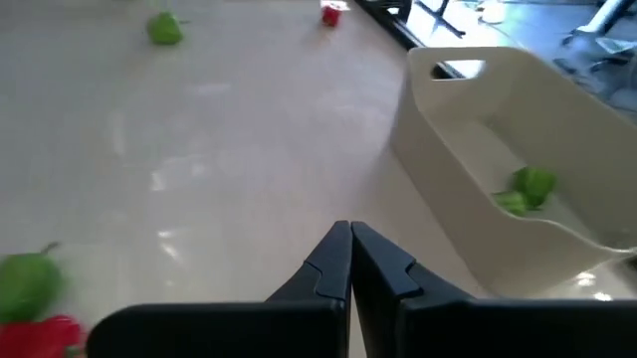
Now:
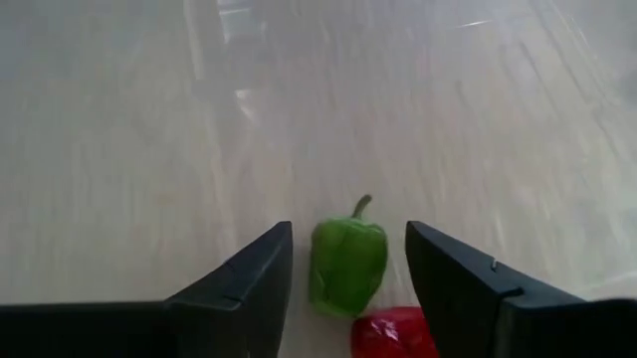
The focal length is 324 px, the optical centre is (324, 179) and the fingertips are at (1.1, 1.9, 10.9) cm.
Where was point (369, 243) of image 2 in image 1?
[26, 266]
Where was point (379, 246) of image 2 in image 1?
[36, 269]
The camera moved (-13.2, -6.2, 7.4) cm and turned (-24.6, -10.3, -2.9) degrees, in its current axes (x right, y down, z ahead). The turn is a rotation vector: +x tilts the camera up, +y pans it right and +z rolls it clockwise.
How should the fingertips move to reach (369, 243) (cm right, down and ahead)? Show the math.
Match in image 1: (26, 266)
Lens distortion: small
With the camera's turn undone = (26, 266) rotated by (24.6, 10.3, 2.9) degrees = (121, 110)
Shift in x = 121 - 369 = -248 px
Pixels from centre = 121 - 324 = -203 px
Depth = (focal length * move right - pixels from centre * move ahead) / shift = (324 * (-13.2) - (-203) * 7.4) / (-248) = (-4276.8 - (-1502.2)) / (-248) = -2774.6 / (-248) = 11.2 cm
Right of the camera = (x - centre x) * depth / focal length = (369 - 324) * 11.2 / 324 = 1.6 cm
Down from the camera = (y - centre y) * depth / focal length = (243 - 179) * 11.2 / 324 = 2.2 cm
From the fingertips = (right, down, depth) - fingertips = (1.6, 2.2, 11.2) - (1.1, 1.9, 10.9) = (0.5, 0.3, 0.3) cm
Is that point where the fingertips would close? yes
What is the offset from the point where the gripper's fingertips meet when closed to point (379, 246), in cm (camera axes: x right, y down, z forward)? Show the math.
Match in image 1: (36, 269)
Lens distortion: small
With the camera's turn undone = (36, 269) rotated by (24.6, 10.3, 2.9) degrees = (130, 113)
Shift in x = 130 - 379 = -249 px
Pixels from centre = 130 - 324 = -194 px
Depth = (focal length * move right - pixels from centre * move ahead) / shift = (324 * (-13.2) - (-194) * 7.4) / (-249) = (-4276.8 - (-1435.6)) / (-249) = -2841.2 / (-249) = 11.4 cm
Right of the camera = (x - centre x) * depth / focal length = (379 - 324) * 11.4 / 324 = 1.9 cm
Down from the camera = (y - centre y) * depth / focal length = (246 - 179) * 11.4 / 324 = 2.4 cm
From the fingertips = (right, down, depth) - fingertips = (1.9, 2.4, 11.4) - (1.1, 1.9, 10.9) = (0.8, 0.5, 0.5) cm
Is that point where the fingertips would close? yes
